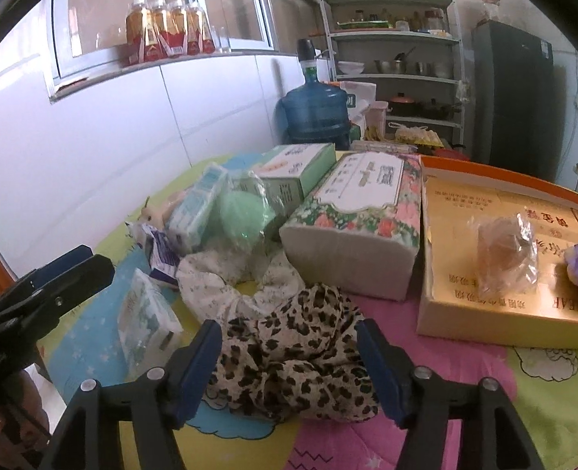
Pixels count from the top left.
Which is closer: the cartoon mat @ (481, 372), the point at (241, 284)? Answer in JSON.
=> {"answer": "cartoon mat @ (481, 372)"}
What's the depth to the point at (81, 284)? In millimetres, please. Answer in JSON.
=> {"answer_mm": 94}
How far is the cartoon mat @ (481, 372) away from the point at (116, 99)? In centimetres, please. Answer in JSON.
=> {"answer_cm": 60.1}
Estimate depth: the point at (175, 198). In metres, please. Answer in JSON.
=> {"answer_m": 0.306}
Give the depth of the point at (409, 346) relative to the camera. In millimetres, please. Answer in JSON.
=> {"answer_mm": 127}
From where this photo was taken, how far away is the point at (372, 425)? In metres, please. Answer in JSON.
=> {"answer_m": 0.095}
